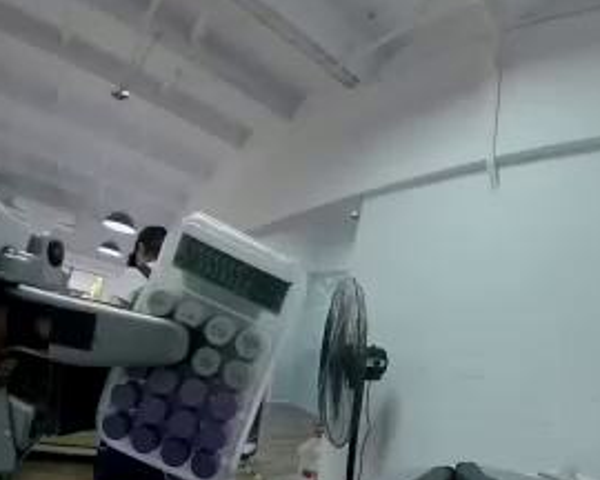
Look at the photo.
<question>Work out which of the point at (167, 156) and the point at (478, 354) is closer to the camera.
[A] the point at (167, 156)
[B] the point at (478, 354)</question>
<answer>[B]</answer>
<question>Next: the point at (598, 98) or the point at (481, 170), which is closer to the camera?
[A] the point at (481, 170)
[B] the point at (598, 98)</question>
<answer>[B]</answer>
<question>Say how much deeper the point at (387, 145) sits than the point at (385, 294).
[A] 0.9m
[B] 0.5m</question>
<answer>[B]</answer>
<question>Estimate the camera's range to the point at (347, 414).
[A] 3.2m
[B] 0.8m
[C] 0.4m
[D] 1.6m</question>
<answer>[D]</answer>
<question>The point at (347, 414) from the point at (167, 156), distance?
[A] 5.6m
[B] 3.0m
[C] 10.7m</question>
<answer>[A]</answer>
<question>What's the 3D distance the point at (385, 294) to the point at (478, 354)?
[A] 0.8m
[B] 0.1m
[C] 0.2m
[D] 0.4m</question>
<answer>[A]</answer>
